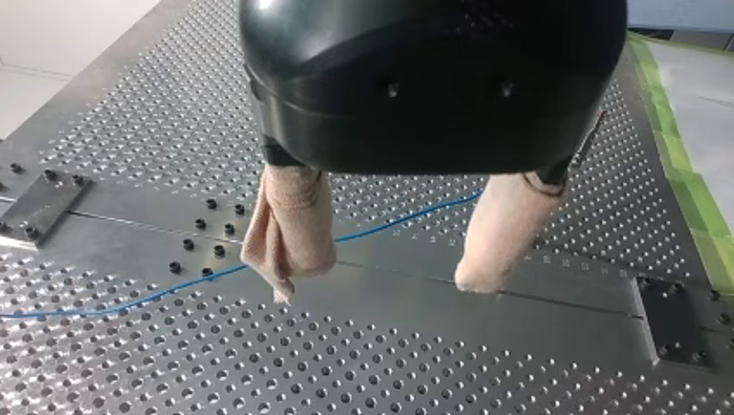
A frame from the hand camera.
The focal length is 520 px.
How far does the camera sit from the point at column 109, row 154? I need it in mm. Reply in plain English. 593 mm.
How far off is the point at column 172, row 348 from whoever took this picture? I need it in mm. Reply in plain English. Estimated at 432 mm.
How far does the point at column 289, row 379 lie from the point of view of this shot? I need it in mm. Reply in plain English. About 423 mm from the camera.
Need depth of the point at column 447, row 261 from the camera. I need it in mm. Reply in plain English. The point at column 447, row 261 sits about 534 mm away.
